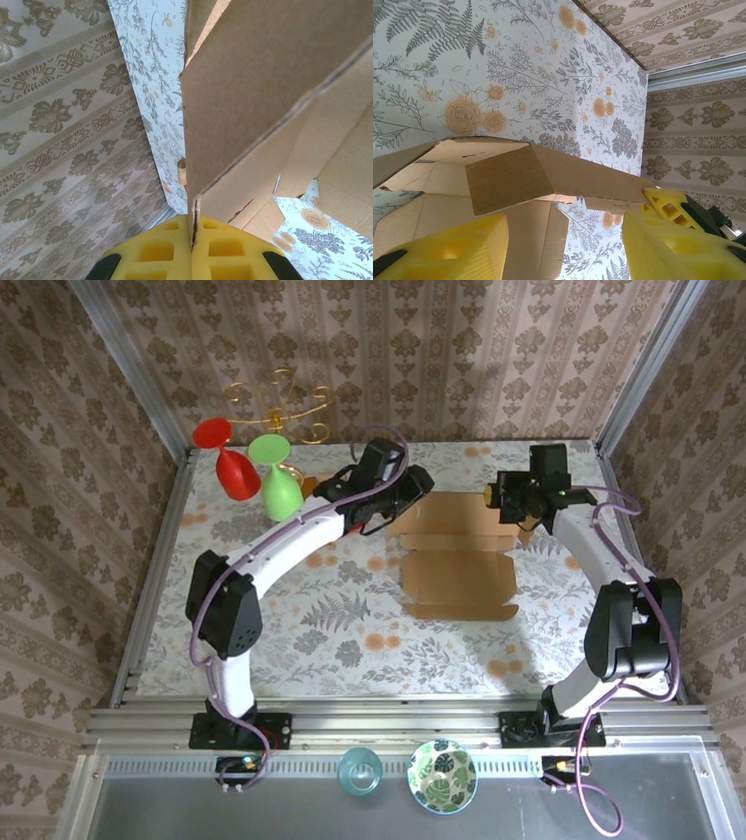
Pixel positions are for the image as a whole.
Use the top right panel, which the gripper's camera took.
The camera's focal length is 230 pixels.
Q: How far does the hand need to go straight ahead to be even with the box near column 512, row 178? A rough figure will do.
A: Approx. 38 mm.
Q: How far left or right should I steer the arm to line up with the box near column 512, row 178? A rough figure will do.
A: Left 30 mm.
